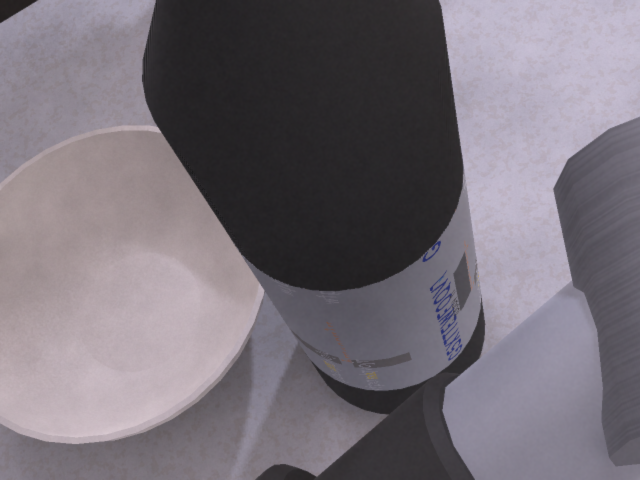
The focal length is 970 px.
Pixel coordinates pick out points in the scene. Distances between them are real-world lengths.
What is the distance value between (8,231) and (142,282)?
74 mm

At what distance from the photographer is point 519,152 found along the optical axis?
509 millimetres

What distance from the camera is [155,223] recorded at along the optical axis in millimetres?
525

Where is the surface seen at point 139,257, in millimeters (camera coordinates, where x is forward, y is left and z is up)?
(524, 97, -9)

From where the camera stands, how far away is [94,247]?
1.732 ft

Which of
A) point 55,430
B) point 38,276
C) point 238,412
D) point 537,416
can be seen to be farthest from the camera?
point 38,276

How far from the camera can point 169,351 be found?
19.53 inches

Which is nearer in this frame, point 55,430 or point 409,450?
point 409,450

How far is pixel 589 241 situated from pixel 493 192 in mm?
274

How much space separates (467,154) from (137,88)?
202 millimetres

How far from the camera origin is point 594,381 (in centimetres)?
22.6

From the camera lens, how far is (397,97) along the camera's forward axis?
0.254m

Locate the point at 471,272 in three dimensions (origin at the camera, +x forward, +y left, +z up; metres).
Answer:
(0.388, -0.061, -0.013)

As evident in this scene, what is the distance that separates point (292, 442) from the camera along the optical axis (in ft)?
1.532

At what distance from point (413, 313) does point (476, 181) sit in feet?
0.548

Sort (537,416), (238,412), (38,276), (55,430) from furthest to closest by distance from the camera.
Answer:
(38,276) → (238,412) → (55,430) → (537,416)

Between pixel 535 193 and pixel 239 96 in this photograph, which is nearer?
pixel 239 96

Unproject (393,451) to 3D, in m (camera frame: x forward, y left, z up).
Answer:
(0.257, -0.019, -0.056)

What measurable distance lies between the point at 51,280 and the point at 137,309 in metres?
0.051

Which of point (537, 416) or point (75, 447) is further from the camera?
point (75, 447)

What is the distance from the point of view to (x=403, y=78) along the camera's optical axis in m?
0.253

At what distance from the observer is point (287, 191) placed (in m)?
0.263

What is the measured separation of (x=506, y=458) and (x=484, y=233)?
0.866 feet
